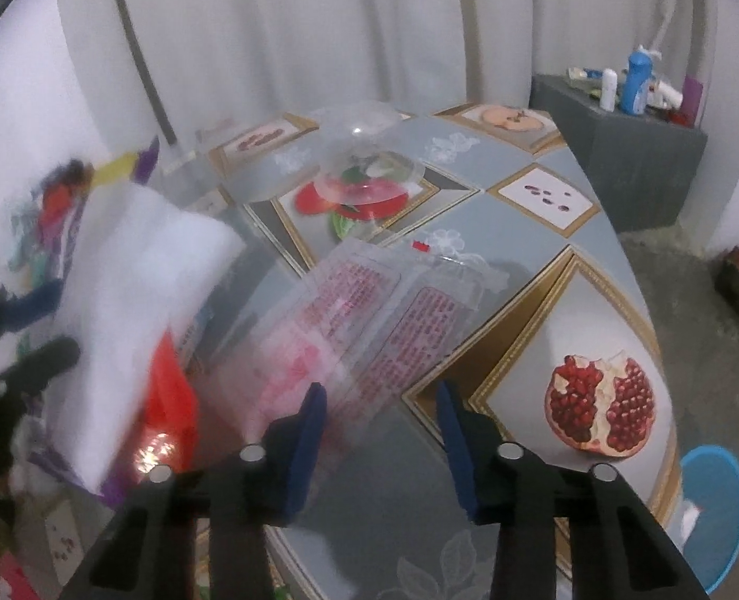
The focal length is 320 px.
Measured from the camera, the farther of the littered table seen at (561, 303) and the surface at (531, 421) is the littered table seen at (561, 303).
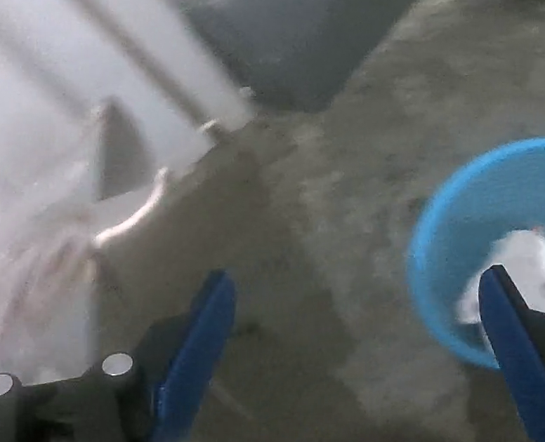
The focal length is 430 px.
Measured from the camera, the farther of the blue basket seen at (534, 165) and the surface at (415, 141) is the surface at (415, 141).
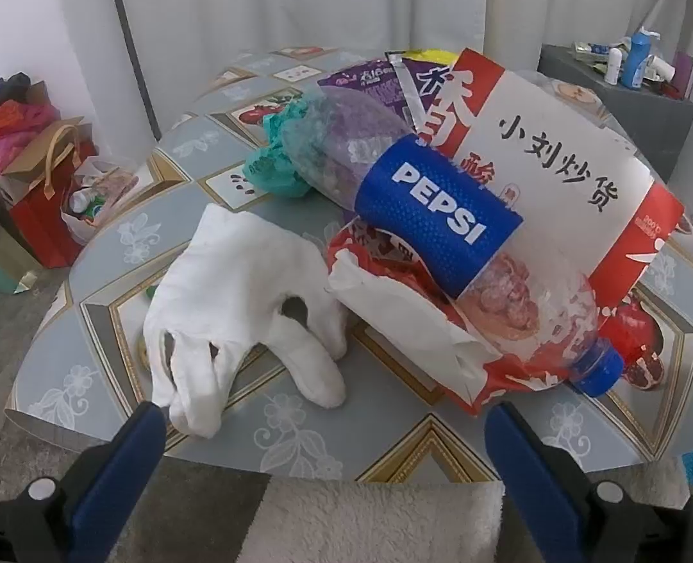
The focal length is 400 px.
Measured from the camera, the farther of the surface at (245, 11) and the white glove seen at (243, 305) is the surface at (245, 11).
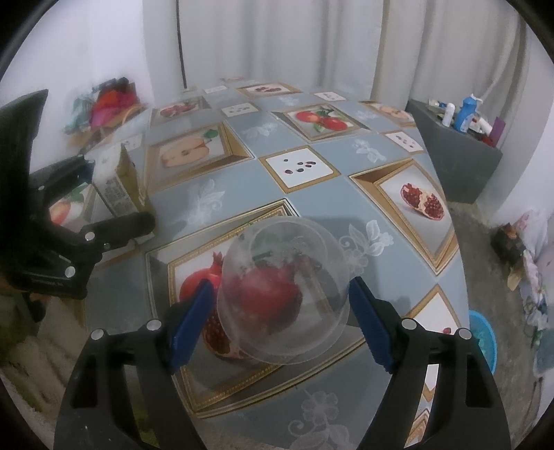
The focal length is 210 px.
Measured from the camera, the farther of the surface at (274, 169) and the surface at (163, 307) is the surface at (274, 169).
